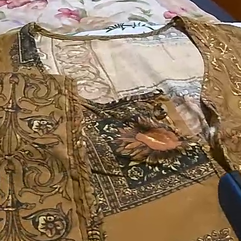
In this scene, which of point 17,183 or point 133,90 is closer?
point 17,183

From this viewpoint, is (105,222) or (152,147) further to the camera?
(152,147)

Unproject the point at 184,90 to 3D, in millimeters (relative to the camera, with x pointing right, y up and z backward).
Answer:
(58, 27, -239)

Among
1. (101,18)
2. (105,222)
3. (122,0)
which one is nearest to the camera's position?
(105,222)

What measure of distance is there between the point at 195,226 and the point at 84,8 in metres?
0.80

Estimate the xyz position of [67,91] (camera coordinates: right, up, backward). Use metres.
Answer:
(-0.040, 0.022, -0.204)

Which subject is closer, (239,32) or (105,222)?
(105,222)

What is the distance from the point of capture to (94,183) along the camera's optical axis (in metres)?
0.17

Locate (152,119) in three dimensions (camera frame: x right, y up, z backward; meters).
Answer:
(0.025, 0.001, -0.210)

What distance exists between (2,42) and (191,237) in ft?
0.73

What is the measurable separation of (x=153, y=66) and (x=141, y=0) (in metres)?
0.78

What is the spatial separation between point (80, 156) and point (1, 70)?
0.11m

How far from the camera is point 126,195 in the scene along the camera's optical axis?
0.17 metres

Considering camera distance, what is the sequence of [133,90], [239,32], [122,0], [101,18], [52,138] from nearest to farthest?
1. [52,138]
2. [133,90]
3. [239,32]
4. [101,18]
5. [122,0]

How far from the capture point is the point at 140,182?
0.17 metres

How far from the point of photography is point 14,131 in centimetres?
17.4

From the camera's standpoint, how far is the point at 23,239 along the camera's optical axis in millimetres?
137

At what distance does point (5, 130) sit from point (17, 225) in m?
0.07

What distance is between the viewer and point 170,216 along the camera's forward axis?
16.2 centimetres

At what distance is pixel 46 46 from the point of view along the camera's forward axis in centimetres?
24.7

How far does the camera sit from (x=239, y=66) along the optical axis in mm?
279

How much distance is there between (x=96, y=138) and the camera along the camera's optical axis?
7.39 inches

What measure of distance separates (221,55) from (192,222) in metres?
0.20
